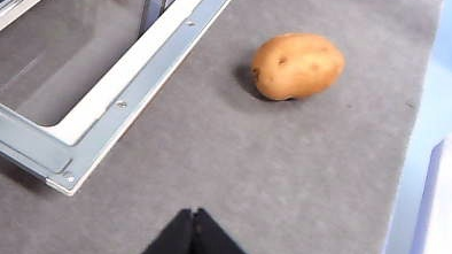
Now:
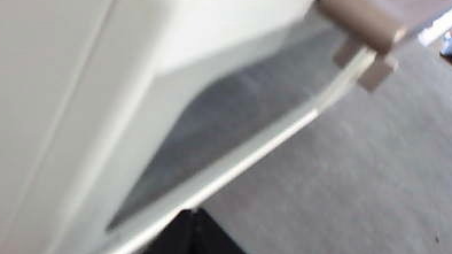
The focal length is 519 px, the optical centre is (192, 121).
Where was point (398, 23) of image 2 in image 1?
out of view
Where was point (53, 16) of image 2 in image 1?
out of view
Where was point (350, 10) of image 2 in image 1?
out of view
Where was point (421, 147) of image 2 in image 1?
out of view
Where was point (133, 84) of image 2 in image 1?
out of view
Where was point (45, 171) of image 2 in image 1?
out of view
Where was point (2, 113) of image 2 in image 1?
out of view
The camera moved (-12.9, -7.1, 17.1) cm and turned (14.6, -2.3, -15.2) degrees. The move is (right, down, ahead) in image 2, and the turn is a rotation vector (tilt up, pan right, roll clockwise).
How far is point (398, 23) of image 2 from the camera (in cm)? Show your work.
In image 1: out of view, so can't triangulate
Depth ≈ 15.8 cm
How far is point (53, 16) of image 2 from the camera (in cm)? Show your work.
In image 1: out of view, so can't triangulate
Depth ≈ 11.4 cm
